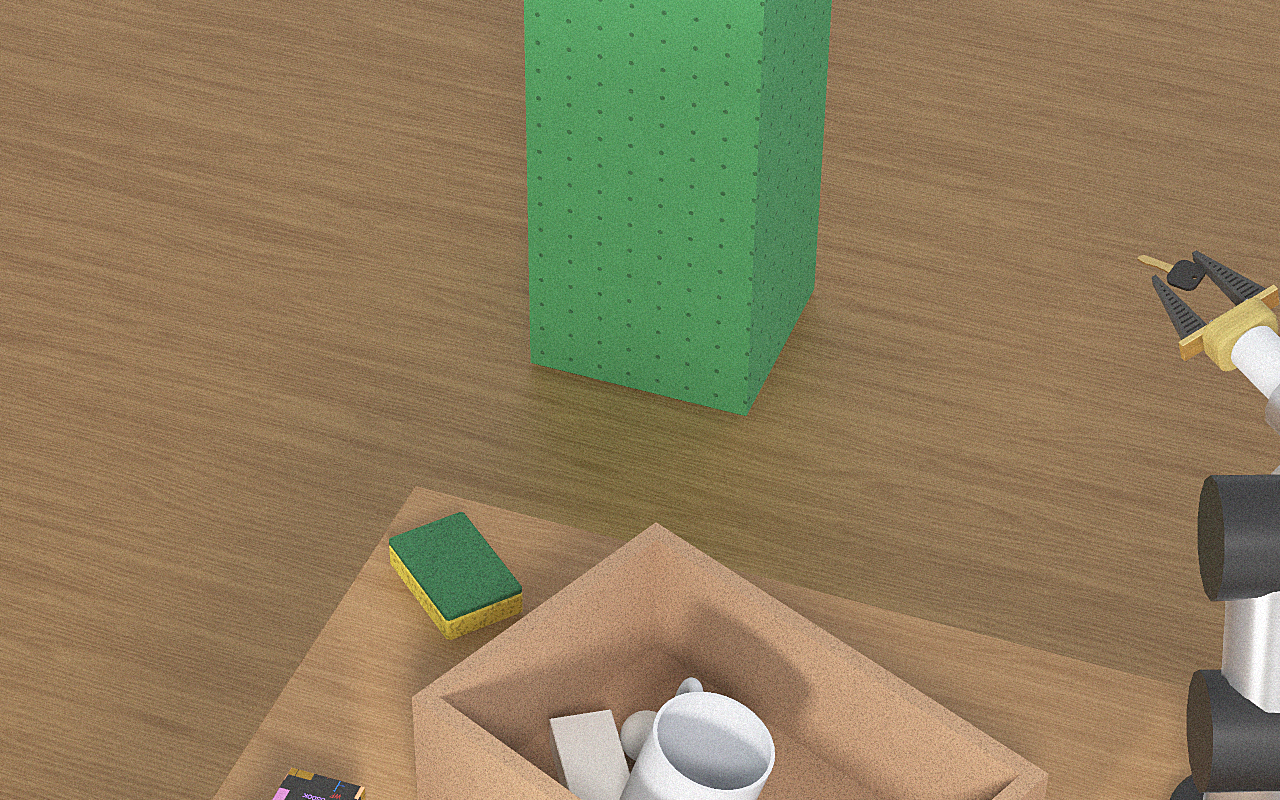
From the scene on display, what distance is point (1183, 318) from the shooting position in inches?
92.83

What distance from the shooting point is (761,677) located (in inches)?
88.62

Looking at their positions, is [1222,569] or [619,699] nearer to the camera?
[1222,569]

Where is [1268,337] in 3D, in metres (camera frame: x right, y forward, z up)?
(0.495, 2.311, 0.049)

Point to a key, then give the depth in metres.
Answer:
(1178, 272), 2.397 metres

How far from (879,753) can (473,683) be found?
1.009 feet

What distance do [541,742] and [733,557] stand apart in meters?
1.232

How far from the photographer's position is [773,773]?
2.235 metres

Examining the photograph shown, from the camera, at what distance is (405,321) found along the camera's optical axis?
3806mm

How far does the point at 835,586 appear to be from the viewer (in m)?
3.436

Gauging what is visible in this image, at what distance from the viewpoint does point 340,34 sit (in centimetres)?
432.0

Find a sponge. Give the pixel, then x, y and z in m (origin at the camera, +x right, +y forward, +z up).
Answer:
(455, 575), at (-0.148, 2.361, -0.141)

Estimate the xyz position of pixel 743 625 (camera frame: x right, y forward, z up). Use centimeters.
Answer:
(7.9, 223.4, -17.2)

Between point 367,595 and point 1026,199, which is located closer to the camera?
point 367,595

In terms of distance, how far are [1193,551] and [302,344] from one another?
45.43 inches

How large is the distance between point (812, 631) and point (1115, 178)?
200.8 cm

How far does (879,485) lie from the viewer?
3.572m

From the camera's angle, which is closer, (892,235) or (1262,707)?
(1262,707)

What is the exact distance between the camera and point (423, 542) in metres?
2.391
